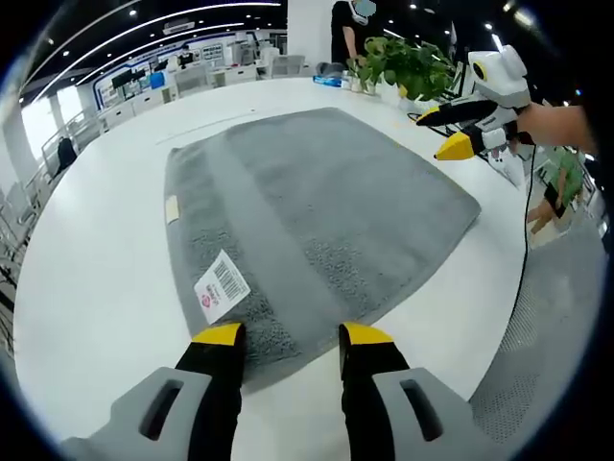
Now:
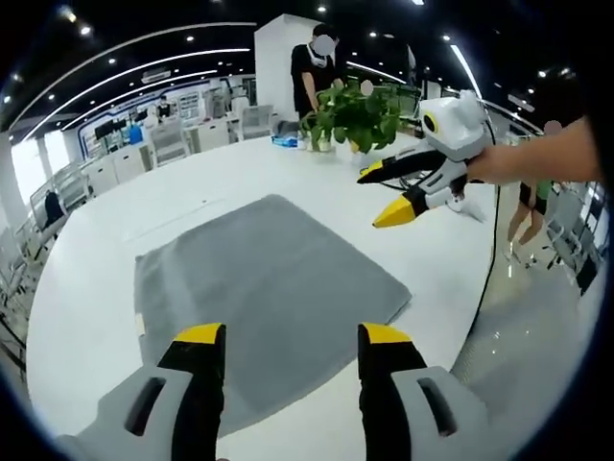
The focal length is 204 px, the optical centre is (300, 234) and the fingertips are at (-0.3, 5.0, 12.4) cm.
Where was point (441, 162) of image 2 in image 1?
[493, 109]
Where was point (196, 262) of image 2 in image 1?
[251, 149]
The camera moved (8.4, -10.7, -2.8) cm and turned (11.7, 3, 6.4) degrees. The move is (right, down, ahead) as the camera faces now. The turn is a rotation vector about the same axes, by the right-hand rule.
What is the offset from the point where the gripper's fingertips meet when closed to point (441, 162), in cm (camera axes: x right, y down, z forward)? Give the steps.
In image 1: (493, 109)
Lens distortion: too large to triangulate
Depth by eye ≈ 21.5 cm
Right of the camera ≈ 19.2 cm
Down from the camera ≈ -9.7 cm
Offset = (right, down, depth) − fingertips = (19.2, -9.7, 21.5) − (-0.3, 5.0, 12.4) = (19.5, -14.7, 9.1) cm
Between the fingers? no
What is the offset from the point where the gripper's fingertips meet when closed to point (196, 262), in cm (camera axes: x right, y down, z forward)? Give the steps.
In image 1: (251, 149)
Lens distortion: too large to triangulate
Depth by eye ≈ 31.1 cm
Right of the camera ≈ -17.7 cm
Down from the camera ≈ 4.8 cm
Offset = (right, down, depth) − fingertips = (-17.7, 4.8, 31.1) − (-0.3, 5.0, 12.4) = (-17.4, -0.2, 18.7) cm
Between the fingers? no
